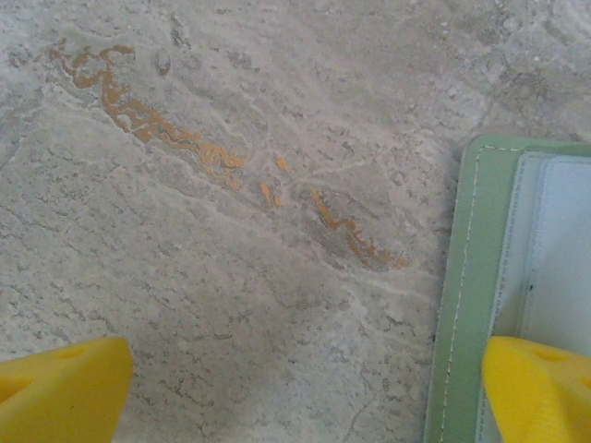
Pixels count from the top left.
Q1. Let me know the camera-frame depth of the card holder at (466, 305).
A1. Approximately 92 mm.

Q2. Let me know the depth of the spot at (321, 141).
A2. Approximately 103 mm.

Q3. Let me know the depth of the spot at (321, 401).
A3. Approximately 101 mm.

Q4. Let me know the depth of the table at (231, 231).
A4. Approximately 105 mm.

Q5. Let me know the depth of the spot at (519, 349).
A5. Approximately 81 mm.

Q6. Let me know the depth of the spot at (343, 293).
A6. Approximately 101 mm.

